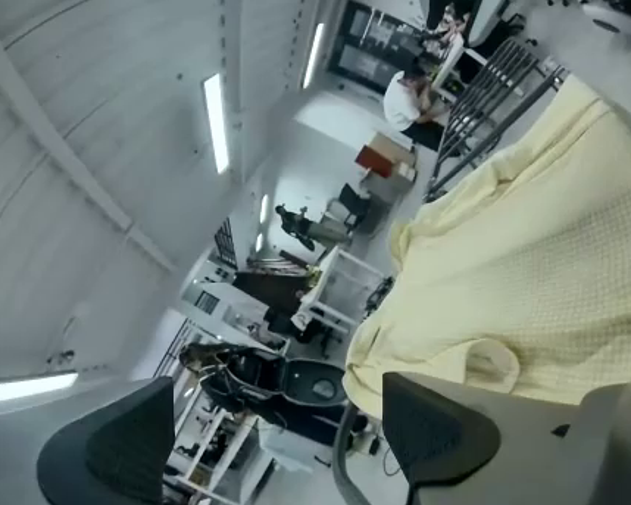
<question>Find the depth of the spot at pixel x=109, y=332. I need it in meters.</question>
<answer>2.07 m</answer>
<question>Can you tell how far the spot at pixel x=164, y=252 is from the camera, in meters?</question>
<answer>2.74 m</answer>
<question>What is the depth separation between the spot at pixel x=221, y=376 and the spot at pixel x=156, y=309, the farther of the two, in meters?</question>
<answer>1.69 m</answer>
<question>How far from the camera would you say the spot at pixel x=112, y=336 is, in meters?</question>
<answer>2.15 m</answer>
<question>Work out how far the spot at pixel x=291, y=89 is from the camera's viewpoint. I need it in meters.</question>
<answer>4.11 m</answer>
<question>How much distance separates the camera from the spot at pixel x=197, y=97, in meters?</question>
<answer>1.94 m</answer>
